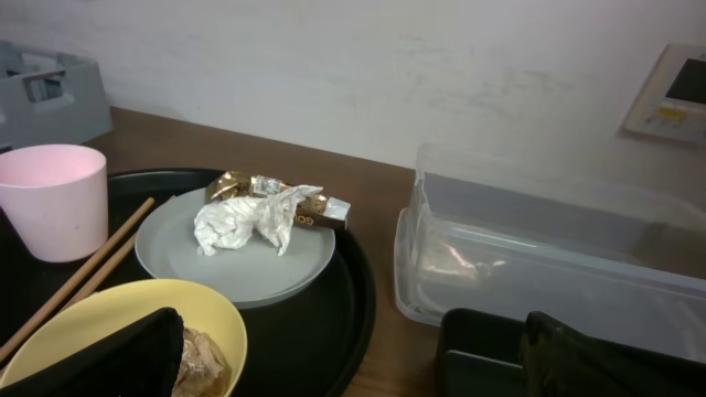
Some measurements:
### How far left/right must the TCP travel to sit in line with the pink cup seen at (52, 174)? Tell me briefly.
26.2 centimetres left.

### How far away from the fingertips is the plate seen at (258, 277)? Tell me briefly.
25.4 centimetres away.

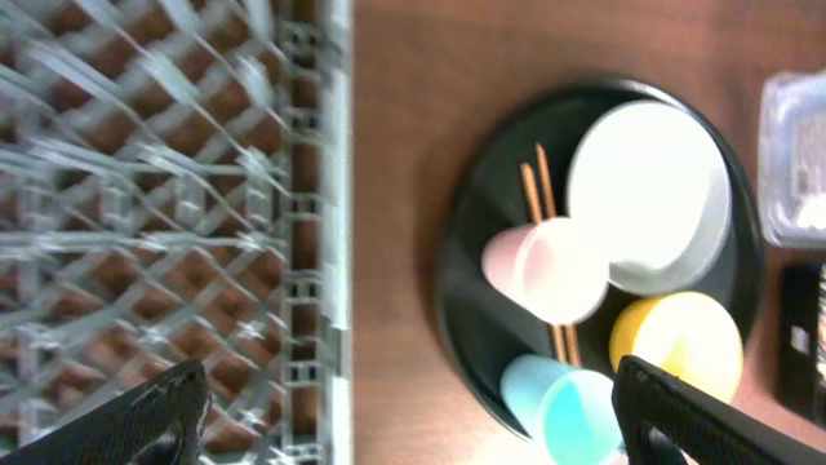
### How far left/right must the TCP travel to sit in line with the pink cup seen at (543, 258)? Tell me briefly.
9.7 centimetres right.

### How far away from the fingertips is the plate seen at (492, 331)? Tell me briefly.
30.8 centimetres away.

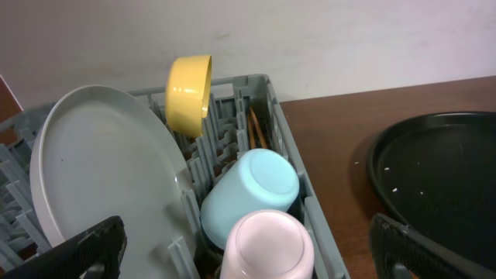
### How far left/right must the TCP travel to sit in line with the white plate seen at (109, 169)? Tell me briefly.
12.1 centimetres left.

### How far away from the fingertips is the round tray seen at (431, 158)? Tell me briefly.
38.1 centimetres away.

